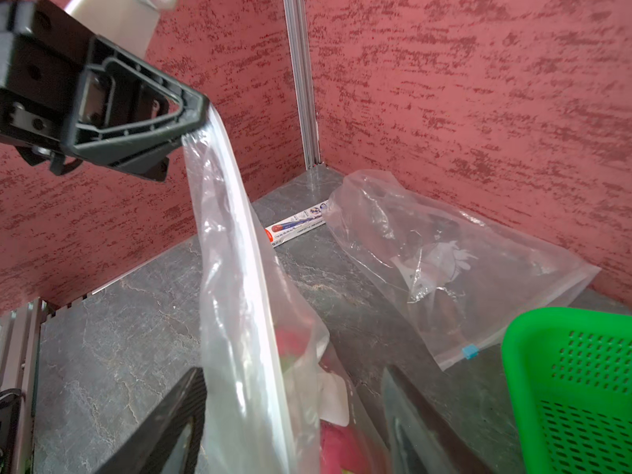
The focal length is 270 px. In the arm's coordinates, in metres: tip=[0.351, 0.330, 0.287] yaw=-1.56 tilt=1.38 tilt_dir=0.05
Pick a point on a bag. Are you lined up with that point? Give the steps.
Bag: pixel (271, 387)
Going straight down, the gripper lands: below the picture
Gap right in the picture ≈ -0.007 m
Gap up in the picture ≈ -0.002 m
Picture right, in the arm's axes = (cos(yaw), sin(yaw)) = (cos(-1.56), sin(-1.56)) = (0.011, -1.000)
Picture up, in the arm's axes = (-sin(yaw), cos(yaw)) = (1.000, 0.011)
Move = gap right · picture right + gap up · picture up = -0.007 · (0.011, -1.000) + (-0.002) · (1.000, 0.011) = (-0.002, 0.007) m
Goal = tip + move = (0.351, 0.330) + (-0.002, 0.007) = (0.349, 0.337) m
Distance to move = √((-0.002)² + 0.007²) = 0.007 m
Lined up (within 0.02 m)? 0.007 < 0.02, so yes
